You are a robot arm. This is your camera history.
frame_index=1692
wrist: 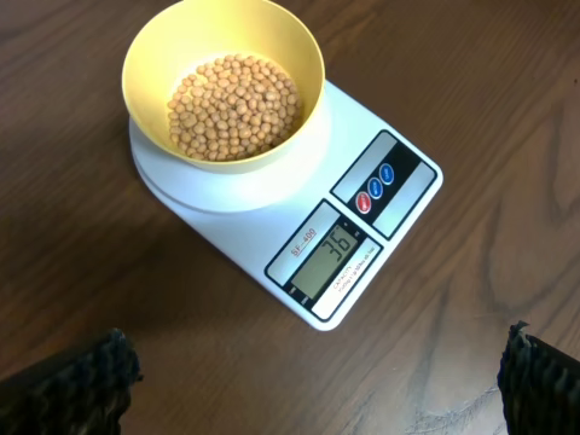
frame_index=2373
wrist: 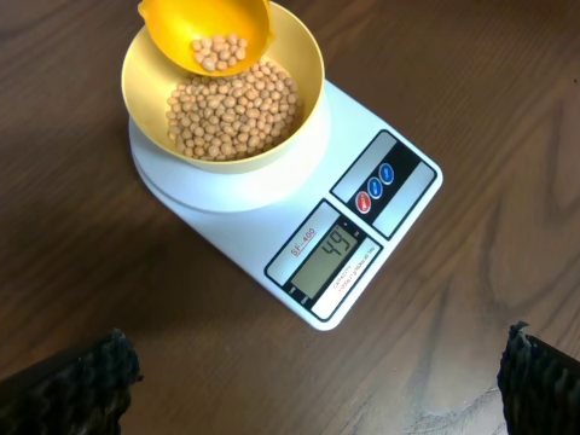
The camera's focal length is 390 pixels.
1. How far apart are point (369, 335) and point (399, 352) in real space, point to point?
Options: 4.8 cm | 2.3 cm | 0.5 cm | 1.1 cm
2.3 cm
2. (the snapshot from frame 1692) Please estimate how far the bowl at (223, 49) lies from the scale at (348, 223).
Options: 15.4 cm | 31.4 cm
15.4 cm
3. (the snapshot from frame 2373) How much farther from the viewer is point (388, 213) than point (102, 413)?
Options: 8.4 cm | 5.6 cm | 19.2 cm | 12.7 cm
19.2 cm
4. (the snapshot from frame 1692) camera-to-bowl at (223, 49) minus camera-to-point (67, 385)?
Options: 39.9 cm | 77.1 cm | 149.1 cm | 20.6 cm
20.6 cm
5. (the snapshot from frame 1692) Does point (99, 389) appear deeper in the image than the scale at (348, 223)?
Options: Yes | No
No
